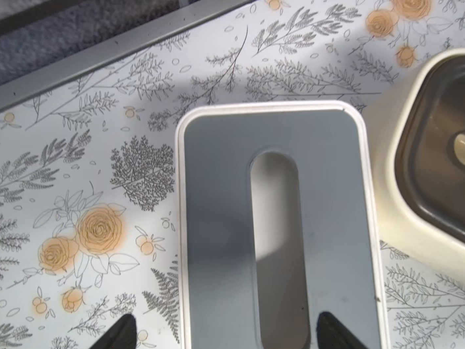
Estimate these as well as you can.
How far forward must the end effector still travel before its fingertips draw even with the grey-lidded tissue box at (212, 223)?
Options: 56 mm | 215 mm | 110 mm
56 mm
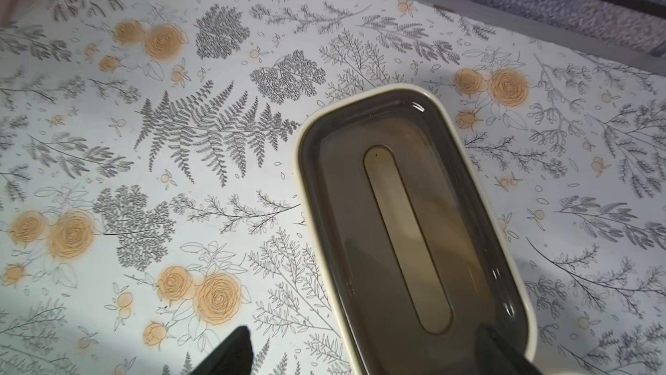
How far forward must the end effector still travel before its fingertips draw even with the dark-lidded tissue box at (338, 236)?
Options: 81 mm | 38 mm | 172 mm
81 mm
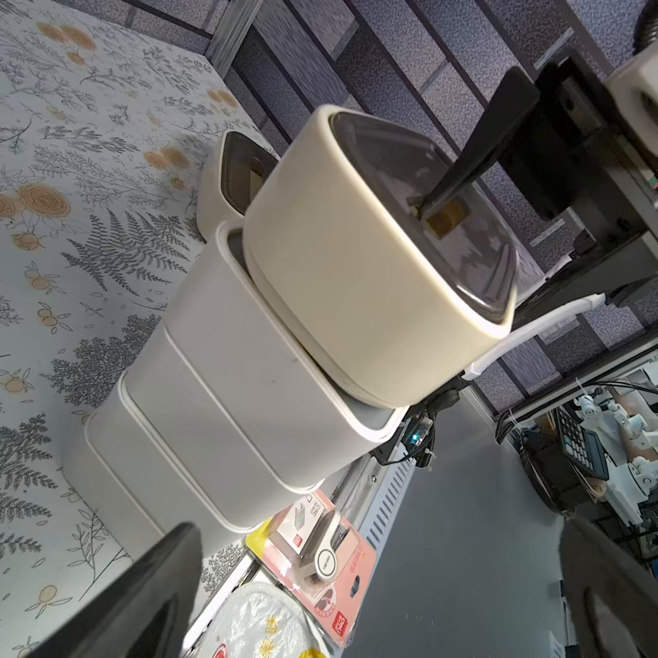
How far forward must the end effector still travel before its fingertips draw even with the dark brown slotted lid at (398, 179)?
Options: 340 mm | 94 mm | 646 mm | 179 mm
94 mm
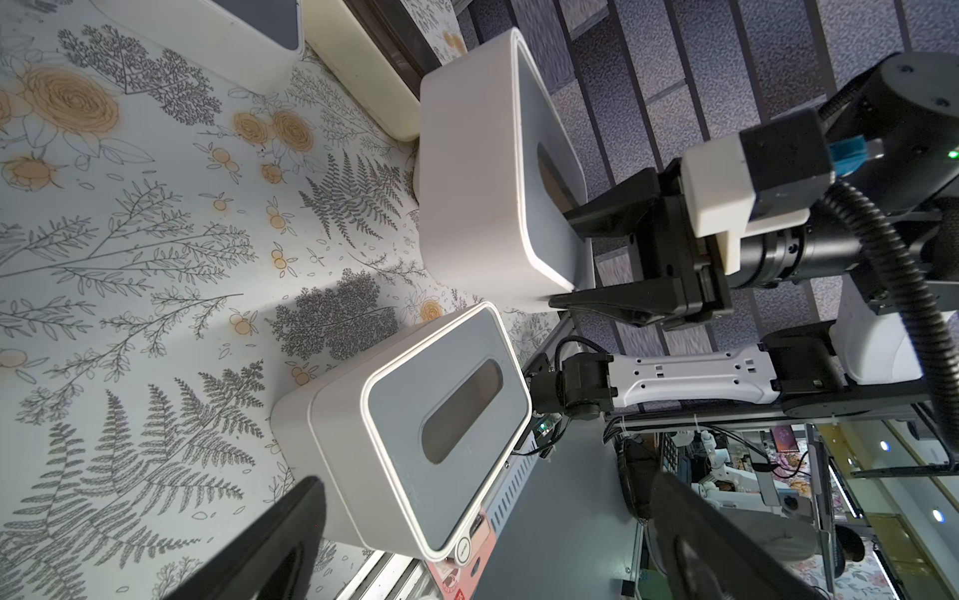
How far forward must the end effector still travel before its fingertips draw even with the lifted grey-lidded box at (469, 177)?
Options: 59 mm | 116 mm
116 mm
